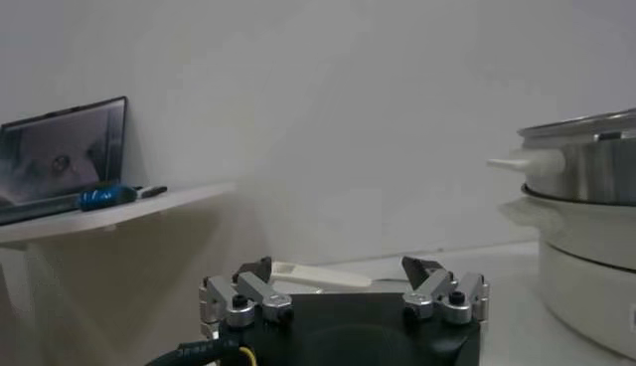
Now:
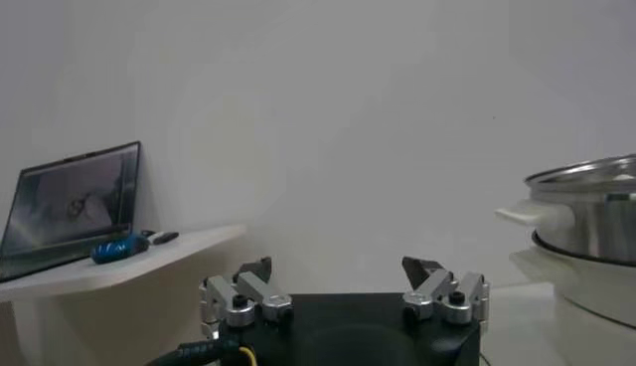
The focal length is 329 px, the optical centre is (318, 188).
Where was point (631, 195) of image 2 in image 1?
[622, 134]
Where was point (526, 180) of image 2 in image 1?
[519, 131]
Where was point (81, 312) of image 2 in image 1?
[71, 270]
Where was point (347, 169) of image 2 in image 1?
[339, 127]
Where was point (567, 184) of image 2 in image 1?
[559, 127]
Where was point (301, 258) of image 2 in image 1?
[292, 216]
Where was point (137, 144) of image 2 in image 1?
[123, 99]
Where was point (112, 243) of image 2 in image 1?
[98, 190]
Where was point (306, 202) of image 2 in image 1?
[297, 160]
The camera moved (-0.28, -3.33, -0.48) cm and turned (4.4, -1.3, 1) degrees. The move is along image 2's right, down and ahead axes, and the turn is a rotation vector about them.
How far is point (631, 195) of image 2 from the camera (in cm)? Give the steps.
Match in image 1: (622, 134)
Lens distortion: small
With the camera's turn undone = (622, 134) rotated by (-4.4, 1.3, -1) degrees = (632, 153)
Parallax in y = 153 - 195 = -42 px
Pixels from centre = 153 - 188 = -35 px
Depth = (focal length × move down - pixels from centre × move ahead) / parallax = (329 × (-3.33) - (-35) × (-0.48)) / (-42) = (-1095.57 - 16.8) / (-42) = -1112.37 / (-42) = 26.5 cm
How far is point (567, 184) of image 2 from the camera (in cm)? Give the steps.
Match in image 1: (559, 127)
Lens distortion: small
With the camera's turn undone = (559, 127) rotated by (-4.4, 1.3, -1) degrees = (567, 148)
Parallax in y = 148 - 184 = -36 px
Pixels from centre = 148 - 188 = -40 px
Depth = (focal length × move down - pixels from centre × move ahead) / parallax = (329 × (-3.33) - (-40) × (-0.48)) / (-36) = (-1095.57 - 19.2) / (-36) = -1114.77 / (-36) = 31.0 cm
